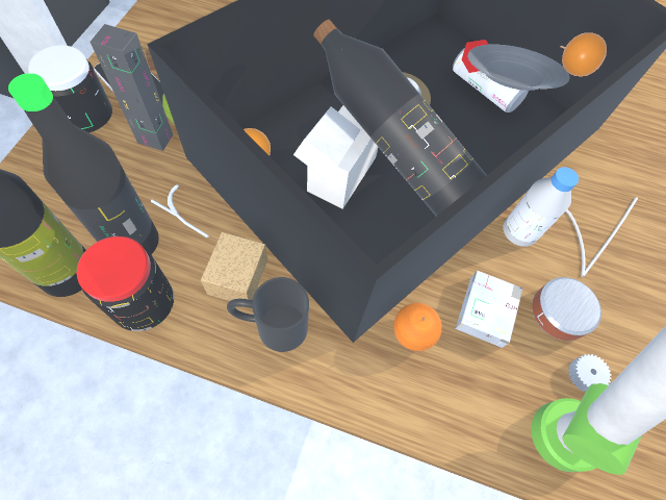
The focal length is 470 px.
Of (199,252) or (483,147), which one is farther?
(483,147)

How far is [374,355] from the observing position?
2.103 feet

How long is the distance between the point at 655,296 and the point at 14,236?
0.850m

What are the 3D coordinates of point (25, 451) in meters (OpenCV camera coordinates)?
(-0.804, 0.526, 1.239)

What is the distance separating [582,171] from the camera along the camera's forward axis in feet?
2.639

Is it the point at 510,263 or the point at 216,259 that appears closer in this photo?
the point at 216,259

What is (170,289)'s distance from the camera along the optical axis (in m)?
0.635

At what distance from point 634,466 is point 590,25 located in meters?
0.642

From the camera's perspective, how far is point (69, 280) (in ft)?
2.045

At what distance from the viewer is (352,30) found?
31.82 inches

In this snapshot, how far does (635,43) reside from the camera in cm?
71.0

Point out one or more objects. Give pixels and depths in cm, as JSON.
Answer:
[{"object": "bottle", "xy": [540, 207], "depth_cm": 64.4}, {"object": "can", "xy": [566, 308], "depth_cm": 65.1}, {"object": "box", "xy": [234, 268], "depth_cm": 62.7}]

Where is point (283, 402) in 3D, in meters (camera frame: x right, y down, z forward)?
(-0.063, 0.195, 0.607)

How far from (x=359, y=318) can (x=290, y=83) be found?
1.451 ft

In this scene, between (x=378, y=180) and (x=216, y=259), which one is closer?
(x=216, y=259)

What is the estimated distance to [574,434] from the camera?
50.5cm

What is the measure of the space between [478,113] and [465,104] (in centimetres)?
2.7

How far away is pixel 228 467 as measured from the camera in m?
1.253
